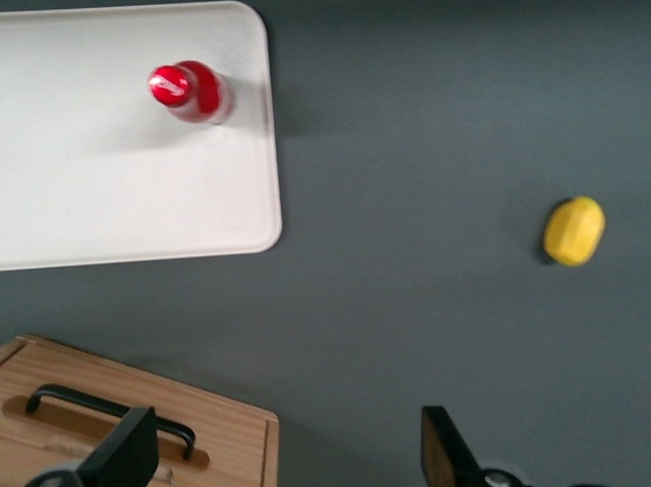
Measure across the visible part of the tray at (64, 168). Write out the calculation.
Physical span ≈ 27.1 cm
Opposite edges: (97, 10), (110, 261)
Apparent span = sqrt((110 - 97)^2 + (261 - 10)^2) = 251 px
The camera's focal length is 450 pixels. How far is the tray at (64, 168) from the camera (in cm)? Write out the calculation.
Distance = focal length * physical span / apparent span = 450 * 27.1 / 251 = 48.6 cm
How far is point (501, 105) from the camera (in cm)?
51.0
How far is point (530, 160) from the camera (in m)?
0.530
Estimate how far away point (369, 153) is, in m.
0.517
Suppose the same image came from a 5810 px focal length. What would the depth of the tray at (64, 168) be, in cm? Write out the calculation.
Distance = focal length * physical span / apparent span = 5810 * 27.1 / 251 = 627.3 cm
